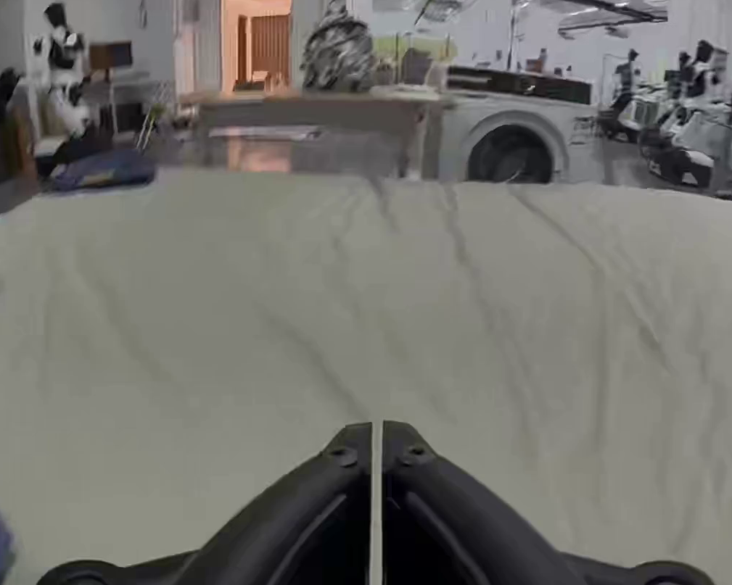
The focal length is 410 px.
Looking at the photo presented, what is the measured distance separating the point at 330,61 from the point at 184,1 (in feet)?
17.770

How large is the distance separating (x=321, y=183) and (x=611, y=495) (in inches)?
31.01

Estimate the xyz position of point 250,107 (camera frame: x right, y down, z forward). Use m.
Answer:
(-0.378, -0.592, 1.212)

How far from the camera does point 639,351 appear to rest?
39.6 centimetres

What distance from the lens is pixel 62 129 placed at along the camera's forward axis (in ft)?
9.602

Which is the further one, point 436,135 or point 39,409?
point 436,135

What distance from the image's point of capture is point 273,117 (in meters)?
1.245

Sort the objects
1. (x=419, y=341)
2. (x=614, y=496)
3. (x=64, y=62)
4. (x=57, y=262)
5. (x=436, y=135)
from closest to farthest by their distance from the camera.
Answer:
(x=614, y=496) < (x=419, y=341) < (x=57, y=262) < (x=436, y=135) < (x=64, y=62)

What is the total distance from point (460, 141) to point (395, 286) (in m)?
1.097

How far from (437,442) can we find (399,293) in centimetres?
21.6

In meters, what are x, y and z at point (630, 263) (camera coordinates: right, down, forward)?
(0.417, -0.036, 0.568)

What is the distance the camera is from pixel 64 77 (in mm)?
2578

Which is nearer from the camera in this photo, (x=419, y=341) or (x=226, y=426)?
(x=226, y=426)

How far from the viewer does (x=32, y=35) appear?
2.920m

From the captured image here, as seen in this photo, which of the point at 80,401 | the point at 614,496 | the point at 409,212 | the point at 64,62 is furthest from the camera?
the point at 64,62

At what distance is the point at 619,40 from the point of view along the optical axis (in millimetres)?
5705

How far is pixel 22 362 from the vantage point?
0.326m

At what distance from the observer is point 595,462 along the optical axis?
288 millimetres

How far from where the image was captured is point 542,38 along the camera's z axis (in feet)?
19.989

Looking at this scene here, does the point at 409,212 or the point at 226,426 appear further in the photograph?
the point at 409,212

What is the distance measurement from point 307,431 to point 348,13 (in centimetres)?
142.1

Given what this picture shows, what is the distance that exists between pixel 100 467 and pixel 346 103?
1.169 meters

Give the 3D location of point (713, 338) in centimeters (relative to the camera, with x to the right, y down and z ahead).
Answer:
(43.7, 7.2, 40.3)
